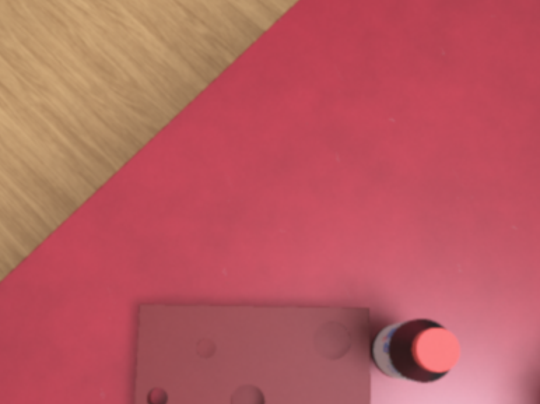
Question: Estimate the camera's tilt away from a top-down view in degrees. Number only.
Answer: 15

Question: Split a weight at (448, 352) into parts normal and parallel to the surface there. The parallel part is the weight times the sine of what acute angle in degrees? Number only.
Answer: 0

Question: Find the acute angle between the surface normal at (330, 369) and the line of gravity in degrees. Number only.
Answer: 0

